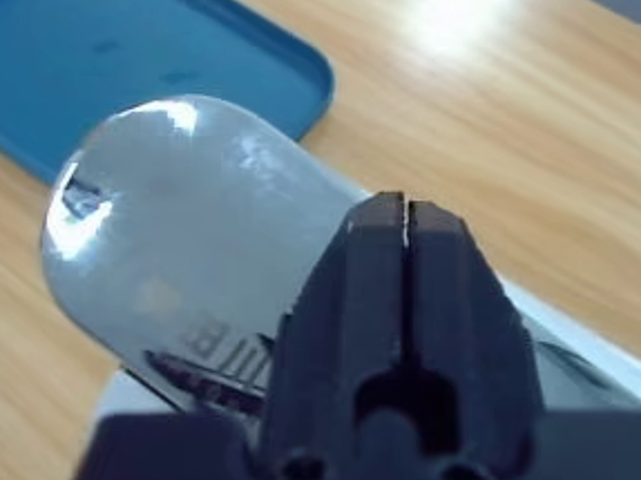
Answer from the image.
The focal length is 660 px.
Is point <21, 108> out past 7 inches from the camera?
Yes.
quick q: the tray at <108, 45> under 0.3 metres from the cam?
No.
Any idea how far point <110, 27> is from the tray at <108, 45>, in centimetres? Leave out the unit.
1.5
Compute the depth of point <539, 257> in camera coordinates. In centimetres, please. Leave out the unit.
37.6
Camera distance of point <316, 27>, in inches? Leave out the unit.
17.8
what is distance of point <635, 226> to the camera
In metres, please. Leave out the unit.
0.384
